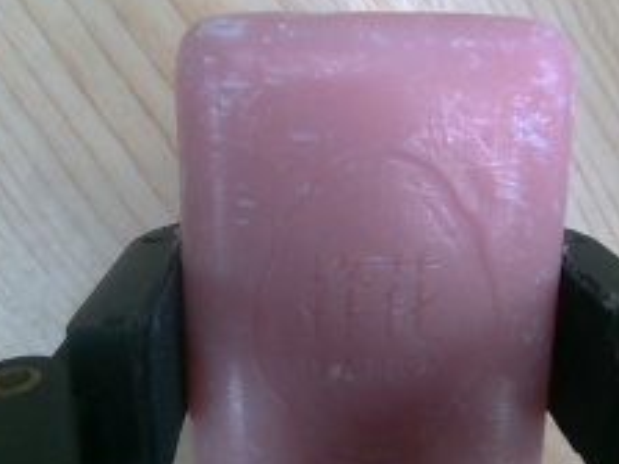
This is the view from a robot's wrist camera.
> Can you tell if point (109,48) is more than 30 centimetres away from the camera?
no
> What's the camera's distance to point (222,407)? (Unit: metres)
0.081 metres from the camera.
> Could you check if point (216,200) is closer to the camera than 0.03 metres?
no
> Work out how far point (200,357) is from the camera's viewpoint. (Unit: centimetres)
Somewhere near 8.2 centimetres.
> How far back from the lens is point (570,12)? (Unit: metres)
It's about 0.134 metres away.
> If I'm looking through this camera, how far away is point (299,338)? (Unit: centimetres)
I'd estimate 7.8 centimetres.
